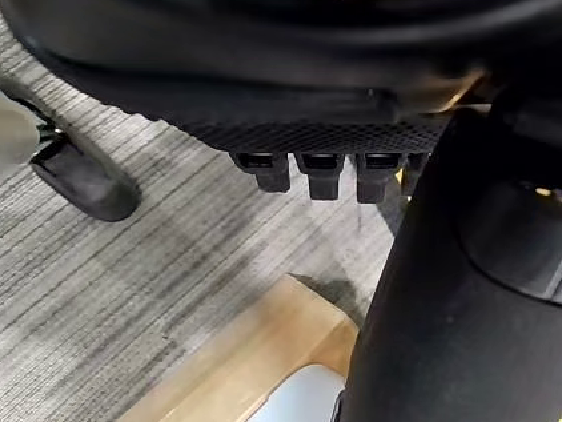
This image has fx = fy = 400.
* **the spot at (19, 420) distance from viewpoint:** 55 centimeters
* **farther of the spot at (205, 99) and the spot at (49, 325):** The spot at (49, 325)
* **the spot at (392, 276) depth (from camera):** 8 centimeters
* **nearer item, the spot at (398, 73) vs the spot at (199, 203):** The spot at (398, 73)
* **the spot at (19, 420)–the spot at (49, 325) distance:** 13 centimeters
* **the spot at (402, 357) distance from viewpoint:** 7 centimeters
* **distance between the spot at (398, 73) and the spot at (199, 203):** 53 centimeters
